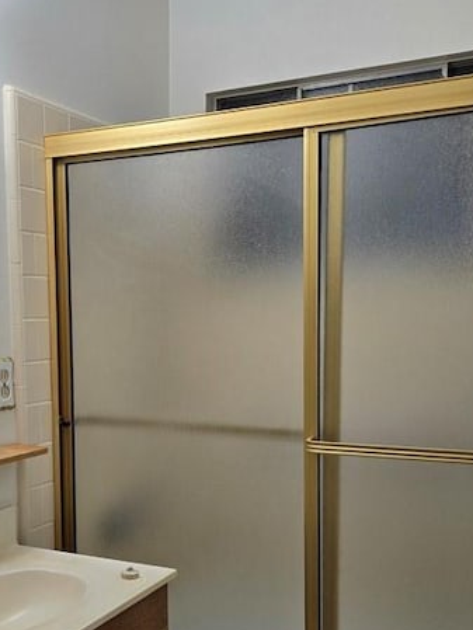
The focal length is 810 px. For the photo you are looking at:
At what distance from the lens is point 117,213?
2.27 meters

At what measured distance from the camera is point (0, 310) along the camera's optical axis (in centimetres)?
209

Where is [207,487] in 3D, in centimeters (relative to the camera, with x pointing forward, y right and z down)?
(216, -8, 47)

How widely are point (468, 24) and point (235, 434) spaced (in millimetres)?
1423

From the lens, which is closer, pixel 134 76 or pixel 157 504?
pixel 157 504

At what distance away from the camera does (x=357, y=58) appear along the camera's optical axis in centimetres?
271

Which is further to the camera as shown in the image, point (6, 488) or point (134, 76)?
point (134, 76)

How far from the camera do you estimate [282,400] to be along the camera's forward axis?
6.80ft

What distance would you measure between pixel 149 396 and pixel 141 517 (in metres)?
0.35

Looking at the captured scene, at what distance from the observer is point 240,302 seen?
6.97 feet

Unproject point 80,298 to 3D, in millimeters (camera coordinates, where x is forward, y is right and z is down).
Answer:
(2301, -448, -48)

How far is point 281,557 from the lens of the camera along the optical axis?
2064 mm

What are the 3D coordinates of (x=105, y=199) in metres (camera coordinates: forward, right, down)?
(2.28, -0.37, -0.32)

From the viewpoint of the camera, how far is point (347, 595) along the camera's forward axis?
6.52 ft

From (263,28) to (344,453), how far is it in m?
1.55

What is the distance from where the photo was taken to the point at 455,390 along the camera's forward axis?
1897 mm

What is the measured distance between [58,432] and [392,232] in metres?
1.08

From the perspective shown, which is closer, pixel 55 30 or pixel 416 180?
pixel 416 180

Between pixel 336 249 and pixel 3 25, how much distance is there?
1.03 metres

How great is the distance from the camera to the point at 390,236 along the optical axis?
1.95 m

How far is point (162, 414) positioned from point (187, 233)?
50 cm
